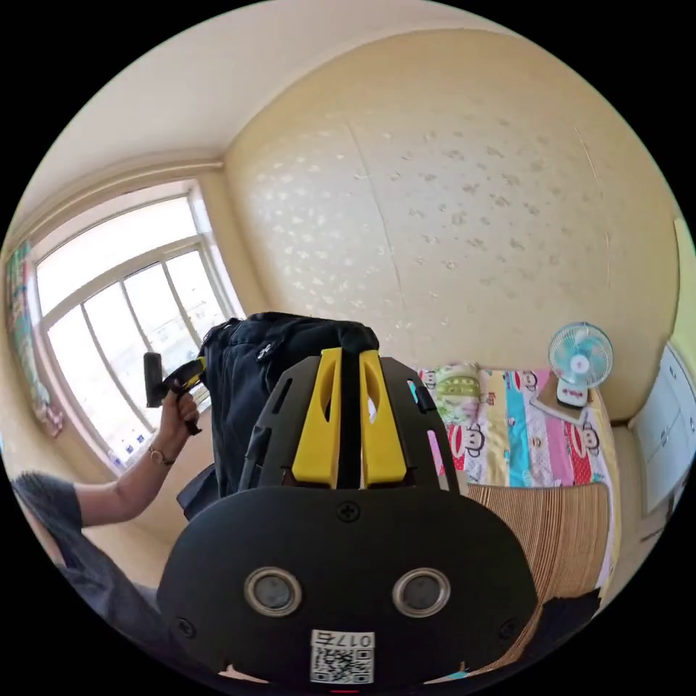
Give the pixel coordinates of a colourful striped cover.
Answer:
[522,427]

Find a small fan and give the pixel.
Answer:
(580, 362)

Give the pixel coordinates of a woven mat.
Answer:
[551, 529]

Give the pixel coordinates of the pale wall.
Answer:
[465, 217]

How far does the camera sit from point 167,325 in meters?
1.363

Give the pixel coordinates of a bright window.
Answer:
[117,304]

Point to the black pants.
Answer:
(246, 391)
